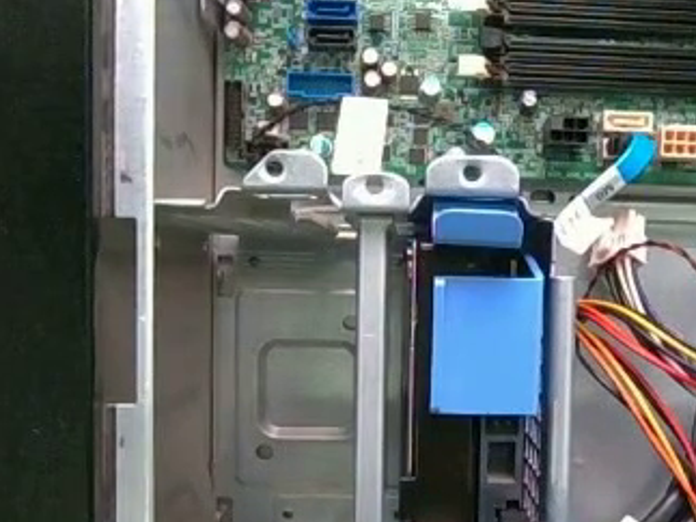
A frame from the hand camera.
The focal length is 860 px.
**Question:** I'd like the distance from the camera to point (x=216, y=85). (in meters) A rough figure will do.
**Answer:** 0.30

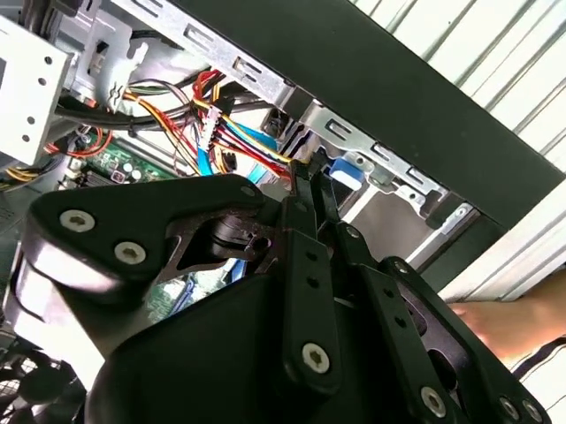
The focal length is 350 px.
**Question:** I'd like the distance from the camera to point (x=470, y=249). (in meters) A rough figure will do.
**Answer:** 0.18

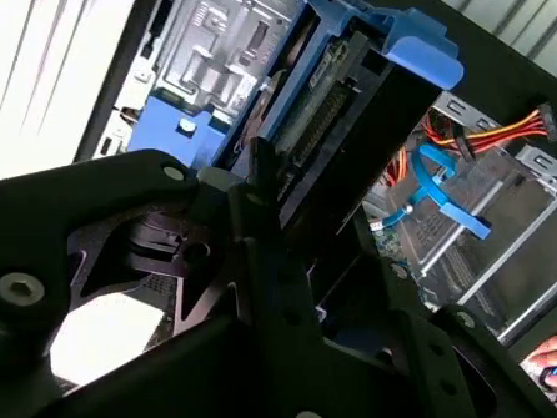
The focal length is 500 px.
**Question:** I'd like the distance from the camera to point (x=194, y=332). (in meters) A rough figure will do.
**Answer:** 0.08

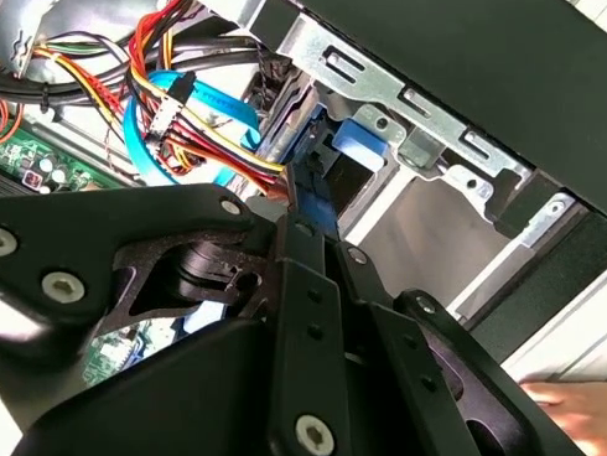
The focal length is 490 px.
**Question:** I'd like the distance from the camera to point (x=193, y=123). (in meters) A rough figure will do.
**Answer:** 0.16

